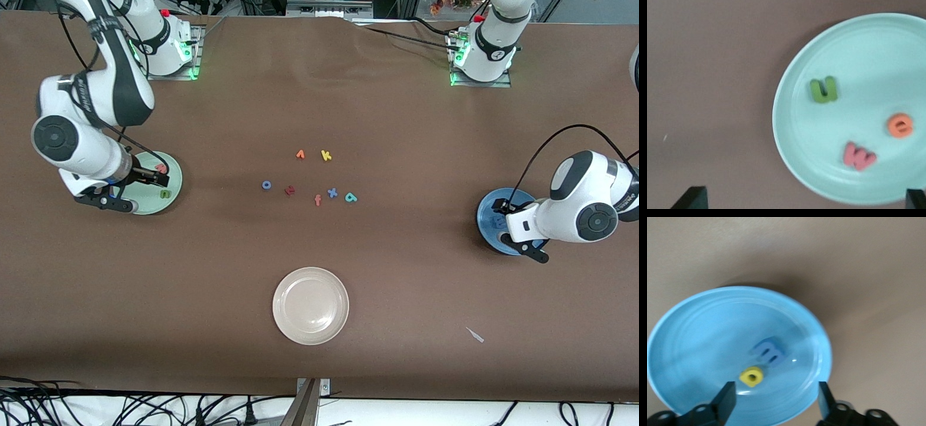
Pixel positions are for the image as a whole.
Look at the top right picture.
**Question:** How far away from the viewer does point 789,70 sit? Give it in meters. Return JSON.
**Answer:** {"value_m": 0.288}

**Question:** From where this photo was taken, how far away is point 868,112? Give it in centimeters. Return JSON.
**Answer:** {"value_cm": 33.0}

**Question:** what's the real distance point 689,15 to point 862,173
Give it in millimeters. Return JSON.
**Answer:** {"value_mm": 231}

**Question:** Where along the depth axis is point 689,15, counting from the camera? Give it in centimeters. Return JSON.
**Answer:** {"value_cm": 29.8}

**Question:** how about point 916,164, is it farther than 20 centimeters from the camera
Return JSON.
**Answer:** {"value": true}

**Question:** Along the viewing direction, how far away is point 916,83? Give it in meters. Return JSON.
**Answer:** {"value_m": 0.314}

